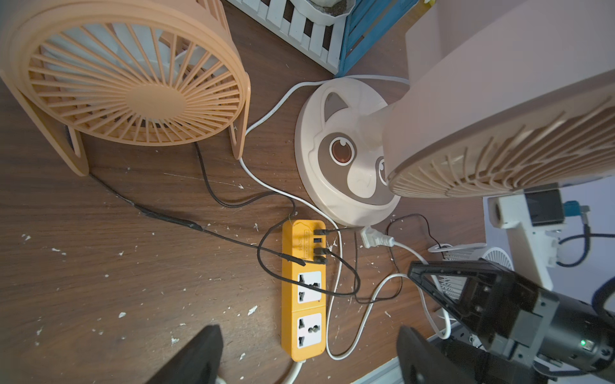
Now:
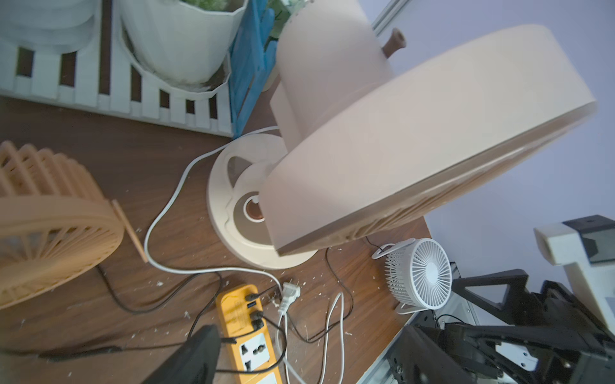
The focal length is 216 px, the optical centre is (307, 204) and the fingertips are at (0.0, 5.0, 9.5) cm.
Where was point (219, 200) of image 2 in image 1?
[309, 128]
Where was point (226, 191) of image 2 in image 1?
[318, 123]
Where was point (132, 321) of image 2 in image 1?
[211, 210]
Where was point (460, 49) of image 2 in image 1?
out of view
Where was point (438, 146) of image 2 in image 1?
out of view
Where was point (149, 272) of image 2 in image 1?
[235, 172]
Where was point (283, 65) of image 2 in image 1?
out of view
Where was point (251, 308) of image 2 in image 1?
[316, 244]
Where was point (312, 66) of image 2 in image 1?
out of view
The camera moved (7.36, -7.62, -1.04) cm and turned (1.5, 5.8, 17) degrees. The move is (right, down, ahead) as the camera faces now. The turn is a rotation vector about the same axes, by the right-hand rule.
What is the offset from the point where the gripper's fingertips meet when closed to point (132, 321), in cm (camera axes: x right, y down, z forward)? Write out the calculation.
Same point in image 1: (211, 210)
Lens distortion: small, but non-square pixels can throw off triangulation
Depth ~ 24.5 cm
Right of the camera ~ -20.0 cm
Down from the camera ~ 12.4 cm
From the fingertips = (right, down, depth) - fingertips = (-20.0, 12.4, 24.5) - (0.0, 5.0, 9.5) = (-20.0, 7.4, 15.0) cm
Would the fingertips close on that exact spot? no
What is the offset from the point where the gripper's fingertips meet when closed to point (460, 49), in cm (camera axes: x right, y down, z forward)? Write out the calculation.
Same point in image 1: out of view, so can't triangulate
Depth ~ 8.9 cm
Right of the camera ~ 6.4 cm
Down from the camera ~ -6.1 cm
From the fingertips = (right, down, depth) - fingertips = (6.4, -6.1, 8.9) - (0.0, 5.0, 9.5) = (6.4, -11.1, -0.6) cm
Would the fingertips close on that exact spot? no
